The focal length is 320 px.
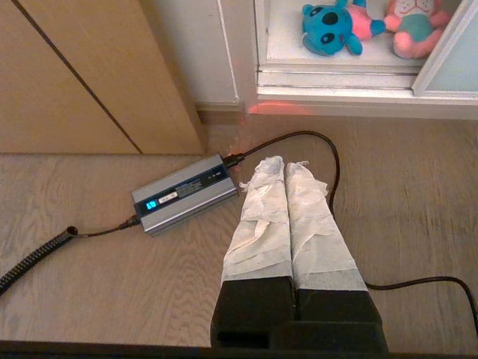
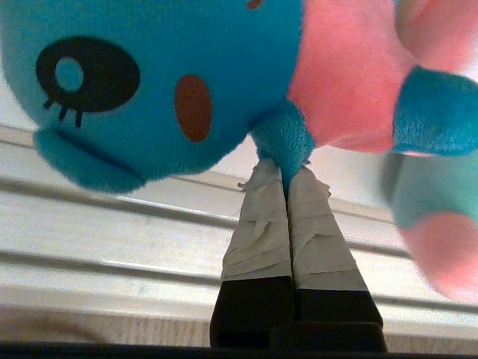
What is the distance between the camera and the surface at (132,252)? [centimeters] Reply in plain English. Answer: About 22.1 centimetres from the camera.
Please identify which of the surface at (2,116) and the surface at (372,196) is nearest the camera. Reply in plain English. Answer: That would be the surface at (2,116).
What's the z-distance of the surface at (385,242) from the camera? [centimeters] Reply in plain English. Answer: Close to 29.5 centimetres.
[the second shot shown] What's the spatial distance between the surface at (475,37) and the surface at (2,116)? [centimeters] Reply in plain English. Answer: roughly 29.7 centimetres
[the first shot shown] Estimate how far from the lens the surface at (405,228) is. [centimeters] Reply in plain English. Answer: The depth is 72.5 centimetres.
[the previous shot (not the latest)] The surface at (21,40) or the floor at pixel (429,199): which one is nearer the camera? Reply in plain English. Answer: The nearer one is the surface at (21,40).
